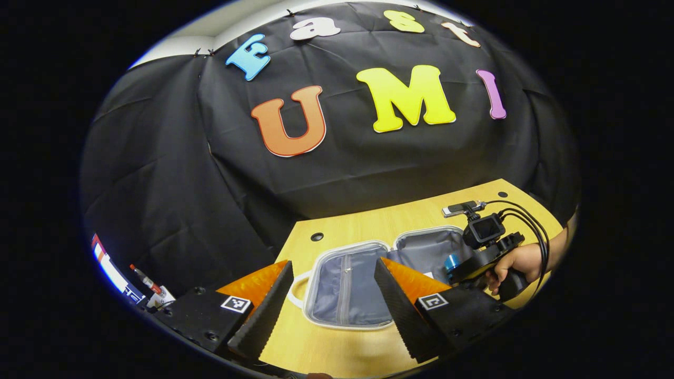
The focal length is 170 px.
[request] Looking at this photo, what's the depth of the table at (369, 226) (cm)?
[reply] Its depth is about 59.0 cm.
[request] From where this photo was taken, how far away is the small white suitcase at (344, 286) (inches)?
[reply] Close to 12.5 in.
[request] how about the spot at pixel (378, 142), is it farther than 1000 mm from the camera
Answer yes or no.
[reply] no
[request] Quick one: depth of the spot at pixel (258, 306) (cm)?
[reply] Looks like 6.5 cm.
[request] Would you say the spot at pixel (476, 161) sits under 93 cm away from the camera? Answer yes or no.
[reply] yes
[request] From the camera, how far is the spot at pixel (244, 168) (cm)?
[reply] Roughly 63.8 cm.
